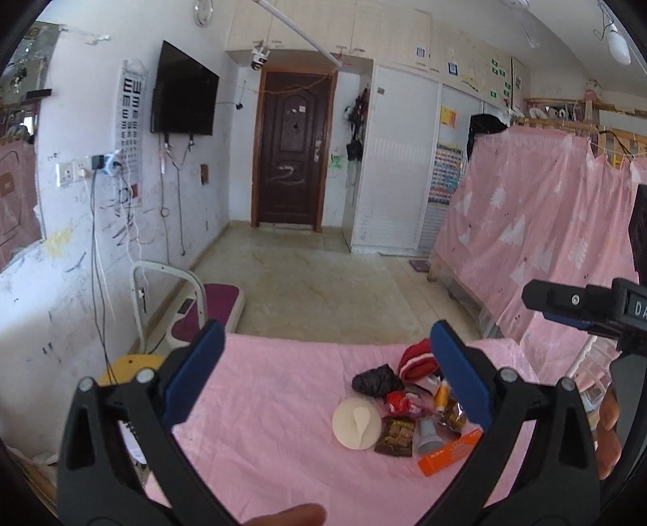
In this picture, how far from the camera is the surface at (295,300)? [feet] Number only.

5.8

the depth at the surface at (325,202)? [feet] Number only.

10.0

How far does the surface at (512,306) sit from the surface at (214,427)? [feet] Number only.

5.2

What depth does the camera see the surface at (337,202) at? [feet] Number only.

10.0

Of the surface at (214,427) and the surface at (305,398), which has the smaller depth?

surface at (214,427)

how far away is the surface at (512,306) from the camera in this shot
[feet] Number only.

3.9

